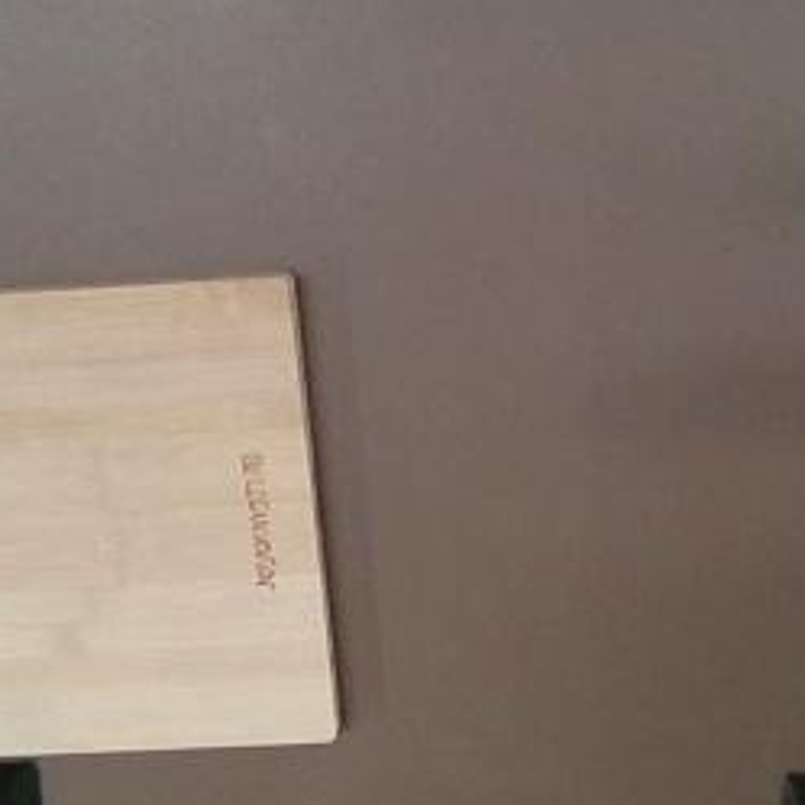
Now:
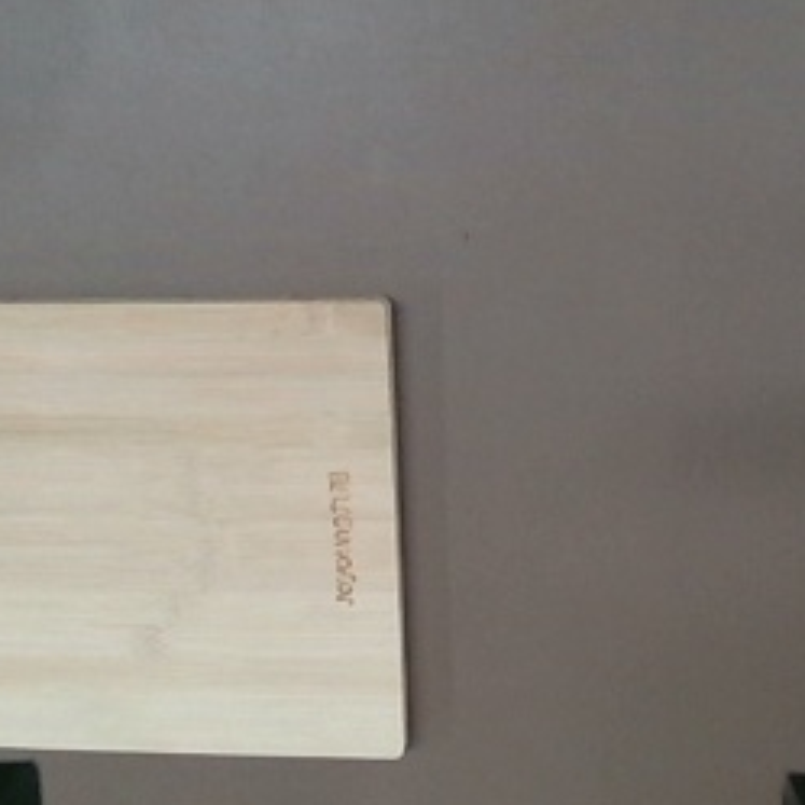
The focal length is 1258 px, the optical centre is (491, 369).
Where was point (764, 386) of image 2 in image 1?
[680, 342]
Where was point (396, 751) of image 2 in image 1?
[329, 735]
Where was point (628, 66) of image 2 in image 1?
[523, 21]
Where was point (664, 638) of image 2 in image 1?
[594, 603]
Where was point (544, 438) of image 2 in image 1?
[460, 407]
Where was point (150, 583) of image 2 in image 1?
[63, 581]
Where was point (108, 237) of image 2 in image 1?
out of view
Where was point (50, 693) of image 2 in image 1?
out of view
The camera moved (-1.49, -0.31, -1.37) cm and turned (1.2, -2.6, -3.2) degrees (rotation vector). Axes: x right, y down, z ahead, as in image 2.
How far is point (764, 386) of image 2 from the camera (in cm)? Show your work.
In image 1: (680, 342)
Lens distortion: small
Without the rotation = (680, 342) rotated by (-1.2, 2.6, 3.2) degrees = (739, 381)
Shift in x = 739 - 764 = -25 px
Pixels from centre = 739 - 491 = 248 px
Depth = (focal length × move right - pixels from centre × move ahead) / shift = (1258 × (-1.49) - 248 × (-1.37)) / (-25) = (-1874.42 - (-339.76)) / (-25) = -1534.66 / (-25) = 61.4 cm
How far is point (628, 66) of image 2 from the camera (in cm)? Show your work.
In image 1: (523, 21)
Lens distortion: small
Without the rotation = (523, 21) rotated by (-1.2, 2.6, 3.2) degrees = (598, 52)
Shift in x = 598 - 628 = -30 px
Pixels from centre = 598 - 491 = 107 px
Depth = (focal length × move right - pixels from centre × move ahead) / shift = (1258 × (-1.49) - 107 × (-1.37)) / (-30) = (-1874.42 - (-146.59)) / (-30) = -1727.83 / (-30) = 57.6 cm
